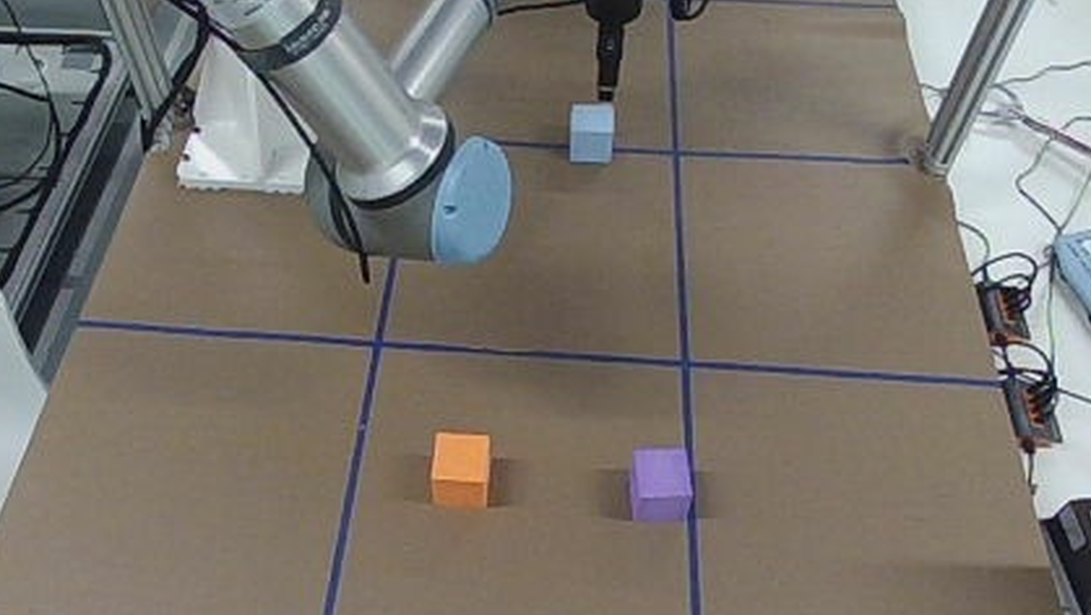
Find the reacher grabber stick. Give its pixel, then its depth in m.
(1003, 102), 1.678 m
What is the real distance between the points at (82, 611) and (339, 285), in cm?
51.7
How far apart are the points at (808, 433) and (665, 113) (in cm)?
59.9
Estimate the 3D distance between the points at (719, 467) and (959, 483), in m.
0.279
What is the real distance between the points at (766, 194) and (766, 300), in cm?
20.2
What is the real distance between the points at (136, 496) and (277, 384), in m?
0.213
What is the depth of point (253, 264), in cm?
132.6
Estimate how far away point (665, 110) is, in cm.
151.0
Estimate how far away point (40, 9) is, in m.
3.041
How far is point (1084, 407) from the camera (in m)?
1.315
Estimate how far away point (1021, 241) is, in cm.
149.5
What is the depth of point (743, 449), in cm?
115.9
